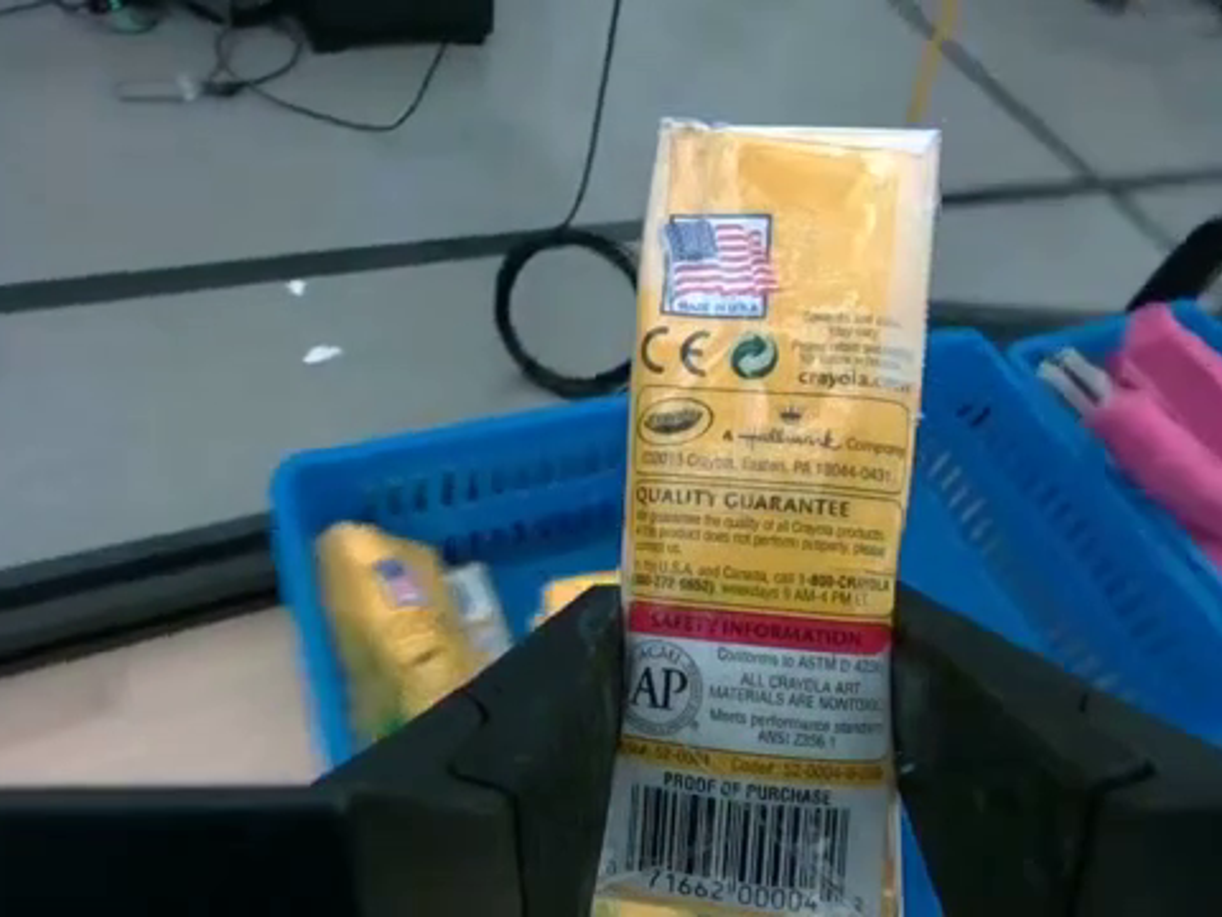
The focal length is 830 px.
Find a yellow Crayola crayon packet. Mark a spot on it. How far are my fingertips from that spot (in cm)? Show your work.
Where the fingertips would meet: at (740, 610), depth: about 11.0 cm
Yellow Crayola crayon packet: at (772, 485), depth: about 9.4 cm
Forward = object depth - fingertip depth = 9.4 - 11.0 = -1.6 cm
Right of the fingertips: about 0.2 cm
Down from the fingertips: about -1.7 cm
Distance = sqrt(forward^2 + right^2 + down^2) = sqrt((-1.6)^2 + 0.2^2 + (-1.7)^2) = 2.3 cm
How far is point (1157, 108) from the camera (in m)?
2.605
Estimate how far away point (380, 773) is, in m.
0.059
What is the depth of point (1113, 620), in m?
0.256
